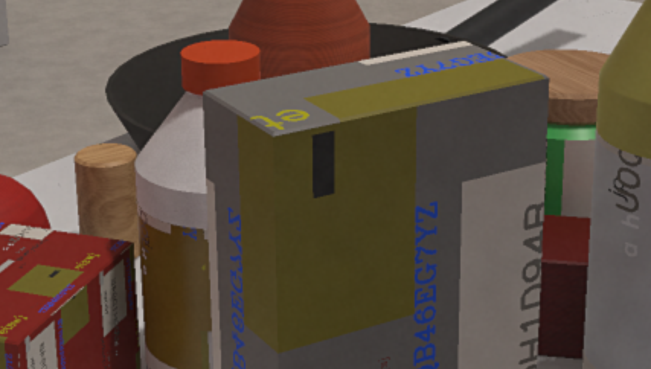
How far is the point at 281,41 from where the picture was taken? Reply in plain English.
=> Looking through the camera, the point at 281,41 is about 24.9 inches away.
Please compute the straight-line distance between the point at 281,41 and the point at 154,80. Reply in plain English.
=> The distance of the point at 281,41 from the point at 154,80 is about 10.7 inches.
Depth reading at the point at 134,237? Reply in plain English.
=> From the lens, the point at 134,237 is about 28.5 inches away.
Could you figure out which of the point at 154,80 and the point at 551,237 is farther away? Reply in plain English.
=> Between the point at 154,80 and the point at 551,237, the one lying at greater depth is the point at 154,80.
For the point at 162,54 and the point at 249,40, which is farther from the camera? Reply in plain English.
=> Between the point at 162,54 and the point at 249,40, the more distant from the lens is the point at 162,54.
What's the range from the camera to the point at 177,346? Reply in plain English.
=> Along the camera's viewing axis, the point at 177,346 is 22.7 inches out.
